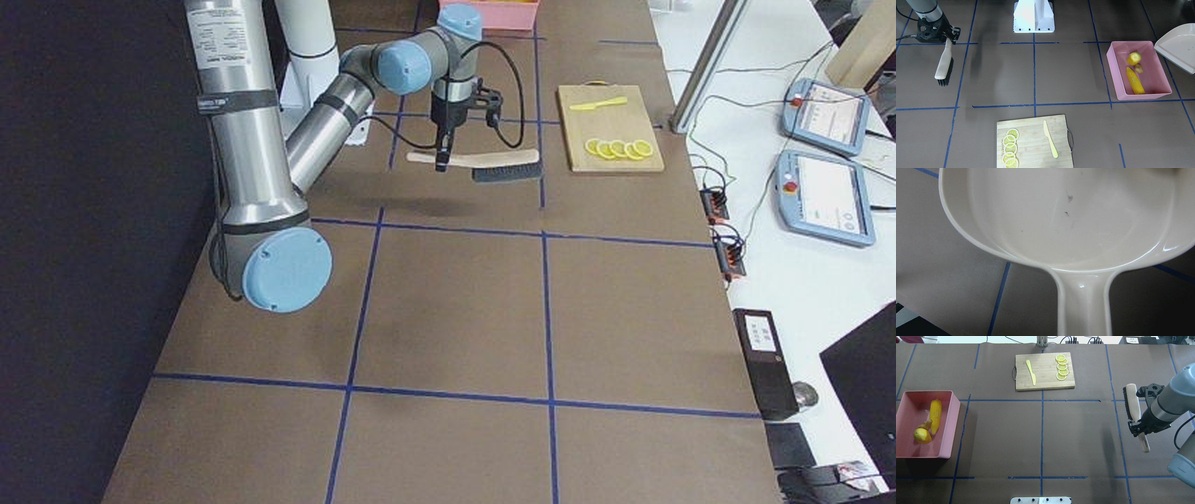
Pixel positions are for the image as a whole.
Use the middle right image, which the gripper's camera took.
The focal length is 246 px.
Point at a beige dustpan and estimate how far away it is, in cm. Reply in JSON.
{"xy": [1082, 217], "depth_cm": 24.0}
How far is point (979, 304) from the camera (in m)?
0.602
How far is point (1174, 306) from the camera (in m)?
0.450
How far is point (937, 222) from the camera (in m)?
0.605
